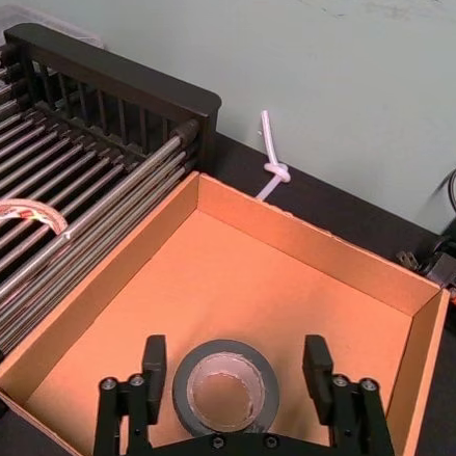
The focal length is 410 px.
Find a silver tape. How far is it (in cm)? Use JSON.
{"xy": [224, 347], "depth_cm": 24.0}
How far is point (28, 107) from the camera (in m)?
0.404
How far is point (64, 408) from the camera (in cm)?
23.5
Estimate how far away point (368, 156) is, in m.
0.354
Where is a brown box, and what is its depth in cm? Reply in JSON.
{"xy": [302, 248], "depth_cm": 31.2}
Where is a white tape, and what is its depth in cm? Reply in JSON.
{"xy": [1, 208], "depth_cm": 30.7}
